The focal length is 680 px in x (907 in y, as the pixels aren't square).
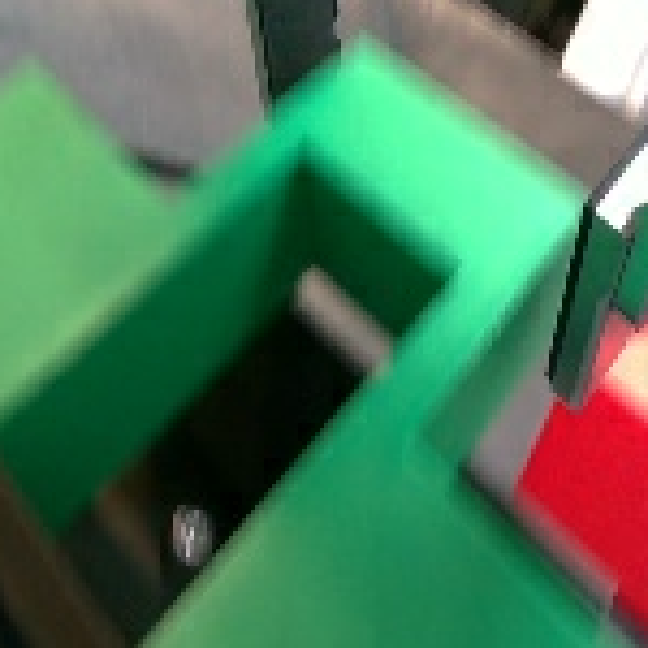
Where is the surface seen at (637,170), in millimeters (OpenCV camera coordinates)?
(48, -18, 99)

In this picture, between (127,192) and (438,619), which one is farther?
(127,192)

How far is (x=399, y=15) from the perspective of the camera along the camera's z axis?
629 millimetres

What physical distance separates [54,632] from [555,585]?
89 mm

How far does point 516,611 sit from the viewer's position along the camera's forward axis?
3.56 inches

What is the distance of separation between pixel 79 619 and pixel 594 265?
8.2cm

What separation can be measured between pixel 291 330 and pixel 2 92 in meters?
0.073

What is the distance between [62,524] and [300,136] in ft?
0.244

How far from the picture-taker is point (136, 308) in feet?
0.410

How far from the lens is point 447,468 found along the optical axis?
12.9 centimetres

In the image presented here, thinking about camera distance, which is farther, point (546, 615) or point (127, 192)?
point (127, 192)

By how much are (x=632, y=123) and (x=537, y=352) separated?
1.435 feet

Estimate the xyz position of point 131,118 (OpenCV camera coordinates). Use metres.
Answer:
(-0.095, -0.076, 0.348)

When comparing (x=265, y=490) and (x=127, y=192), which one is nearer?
(x=127, y=192)

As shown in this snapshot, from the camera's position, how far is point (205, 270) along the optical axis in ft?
0.441

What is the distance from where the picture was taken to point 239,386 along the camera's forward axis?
0.170 m

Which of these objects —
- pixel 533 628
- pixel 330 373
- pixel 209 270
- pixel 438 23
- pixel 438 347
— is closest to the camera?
pixel 533 628

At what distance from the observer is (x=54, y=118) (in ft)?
0.488

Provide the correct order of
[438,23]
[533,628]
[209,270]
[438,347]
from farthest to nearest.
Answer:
[438,23] > [209,270] > [438,347] > [533,628]

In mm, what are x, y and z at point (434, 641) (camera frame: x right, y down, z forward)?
(15, 32, 89)

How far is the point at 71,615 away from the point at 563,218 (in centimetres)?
9.7

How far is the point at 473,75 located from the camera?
58.8cm

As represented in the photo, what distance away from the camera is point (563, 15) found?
323.1cm
